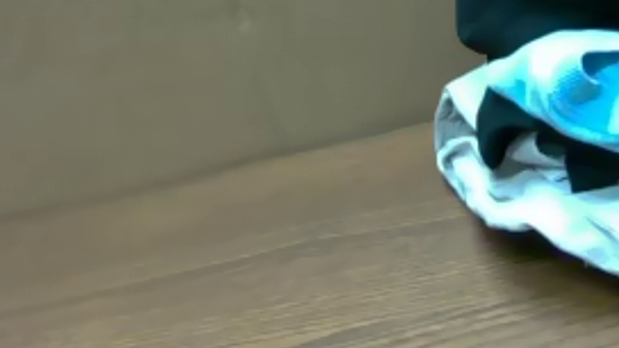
> What's the camera depth reading for the spot at pixel <351, 283>?
(1) 70.6 inches
(2) 35.6 inches
(3) 17.9 inches
(3)
> What's the z-distance of the spot at pixel <399, 199> from the camera?
(1) 20.9 inches
(2) 29.6 inches
(3) 42.0 inches
(4) 59.6 inches
(1)
> How much extra distance from the camera does the spot at pixel <290, 69> have compared with the spot at pixel <119, 337>?
(1) 14.3 inches
(2) 5.2 inches
(3) 8.6 inches
(4) 23.8 inches
(2)
